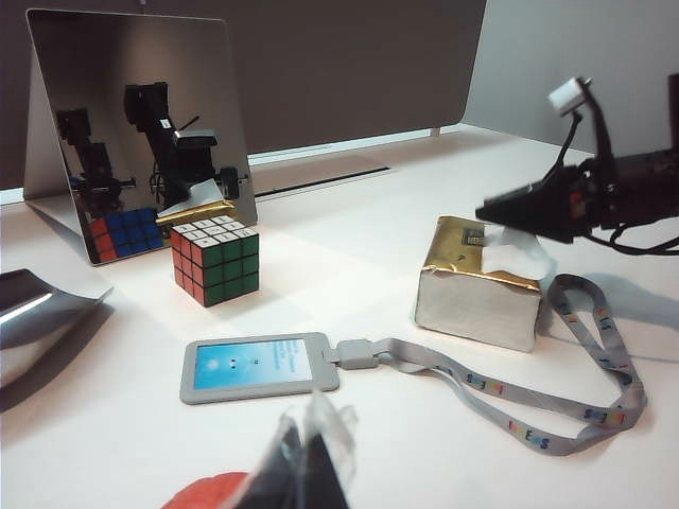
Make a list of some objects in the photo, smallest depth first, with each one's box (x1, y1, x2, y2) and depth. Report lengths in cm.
1. gray lanyard: [325, 275, 647, 456]; 32.9 cm
2. gold tissue pack: [415, 216, 541, 352]; 40.1 cm
3. Rubik's cube: [171, 215, 259, 306]; 41.4 cm
4. rectangular standing mirror: [24, 10, 257, 264]; 48.9 cm
5. Rubik's cube: [89, 208, 163, 262]; 49.3 cm

